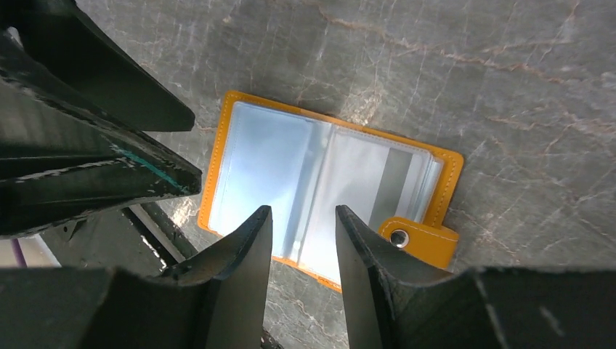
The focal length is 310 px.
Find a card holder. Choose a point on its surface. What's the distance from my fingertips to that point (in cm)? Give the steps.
Where the fingertips would meet: pixel (303, 211), depth ≈ 14.9 cm
Card holder: pixel (302, 163), depth ≈ 19.8 cm
Ahead = object depth - fingertip depth = 19.8 - 14.9 = 4.9 cm
Right of the fingertips ≈ -0.1 cm
Down from the fingertips ≈ -2.5 cm
Distance = √(ahead² + right² + down²) = √(4.9² + (-0.1)² + (-2.5)²) = 5.5 cm
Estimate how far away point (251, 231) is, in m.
0.10
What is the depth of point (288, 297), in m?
0.22
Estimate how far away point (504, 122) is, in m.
0.16
